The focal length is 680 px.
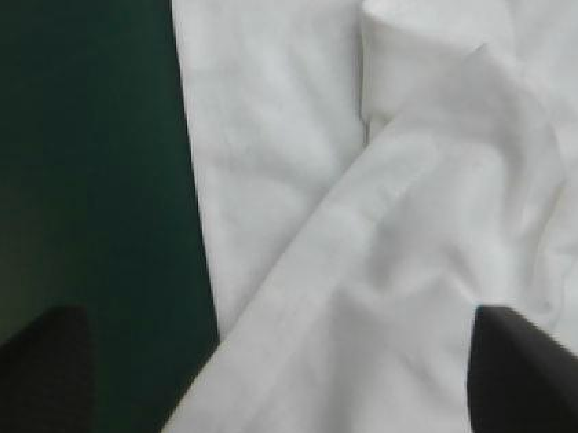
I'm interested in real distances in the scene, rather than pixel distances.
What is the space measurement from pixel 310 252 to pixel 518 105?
8.6 cm

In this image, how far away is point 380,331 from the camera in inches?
8.95

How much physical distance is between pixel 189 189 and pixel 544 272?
128mm

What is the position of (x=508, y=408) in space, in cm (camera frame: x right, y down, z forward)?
(3.3, 2.9, 10.5)

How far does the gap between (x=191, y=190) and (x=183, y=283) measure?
34mm

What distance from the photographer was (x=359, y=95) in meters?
0.24

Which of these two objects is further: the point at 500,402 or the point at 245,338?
the point at 245,338

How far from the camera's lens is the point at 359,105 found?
0.24 meters

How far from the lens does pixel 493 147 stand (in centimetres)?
23.1

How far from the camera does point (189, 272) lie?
9.68 inches

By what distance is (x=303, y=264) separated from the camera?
24.3cm

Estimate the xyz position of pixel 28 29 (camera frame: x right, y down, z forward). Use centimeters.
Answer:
(-9.2, -6.6, 23.7)

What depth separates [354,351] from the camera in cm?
23.0

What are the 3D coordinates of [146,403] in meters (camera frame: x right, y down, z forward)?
(-0.051, 0.067, 0.248)

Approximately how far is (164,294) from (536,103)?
0.470ft

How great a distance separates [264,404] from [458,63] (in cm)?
13.5

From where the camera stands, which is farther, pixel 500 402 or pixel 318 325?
pixel 318 325

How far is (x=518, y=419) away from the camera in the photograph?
102 millimetres

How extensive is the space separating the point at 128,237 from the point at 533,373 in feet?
0.57

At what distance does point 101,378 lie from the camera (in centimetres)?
24.6
